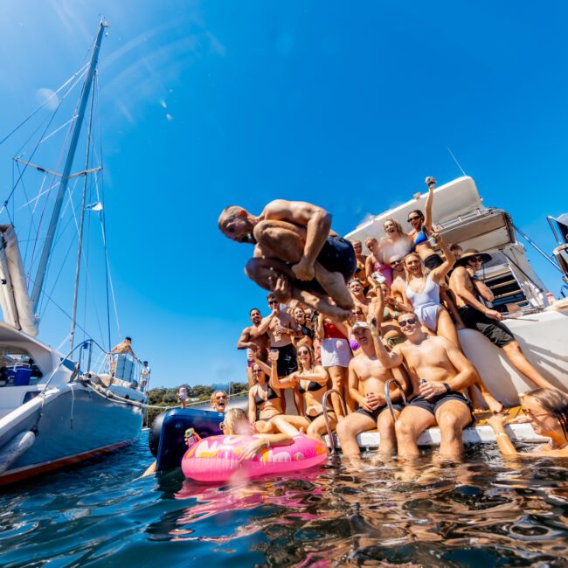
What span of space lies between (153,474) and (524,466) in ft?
18.7

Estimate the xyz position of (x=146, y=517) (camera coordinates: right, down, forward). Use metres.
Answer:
(-1.40, 2.38, 3.05)

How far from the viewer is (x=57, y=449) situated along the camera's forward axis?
24.1 ft

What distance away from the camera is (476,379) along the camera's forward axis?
4.22 meters

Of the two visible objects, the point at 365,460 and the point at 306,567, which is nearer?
the point at 306,567

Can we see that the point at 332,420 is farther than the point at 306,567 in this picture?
Yes

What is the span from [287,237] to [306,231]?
0.84 ft

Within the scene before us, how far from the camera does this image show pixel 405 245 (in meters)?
6.96

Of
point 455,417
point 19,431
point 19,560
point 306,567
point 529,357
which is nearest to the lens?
point 306,567

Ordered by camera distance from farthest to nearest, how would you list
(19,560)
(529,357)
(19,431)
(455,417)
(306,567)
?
(19,431) > (529,357) > (455,417) > (19,560) > (306,567)

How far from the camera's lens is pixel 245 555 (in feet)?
6.43

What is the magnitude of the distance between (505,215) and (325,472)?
9.02 metres

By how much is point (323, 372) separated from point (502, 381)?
115 inches

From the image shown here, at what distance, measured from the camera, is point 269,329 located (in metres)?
7.29

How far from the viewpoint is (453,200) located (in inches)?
401

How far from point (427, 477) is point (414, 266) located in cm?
356

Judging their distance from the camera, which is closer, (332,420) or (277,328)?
(332,420)

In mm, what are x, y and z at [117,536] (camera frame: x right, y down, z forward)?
(-1441, 2191, 2592)

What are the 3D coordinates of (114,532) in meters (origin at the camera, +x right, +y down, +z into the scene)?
(-1.53, 2.25, 2.71)

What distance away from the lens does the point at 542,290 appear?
10000mm

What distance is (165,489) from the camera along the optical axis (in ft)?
13.9

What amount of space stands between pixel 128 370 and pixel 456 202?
1602cm

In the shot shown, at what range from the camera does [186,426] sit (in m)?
5.97
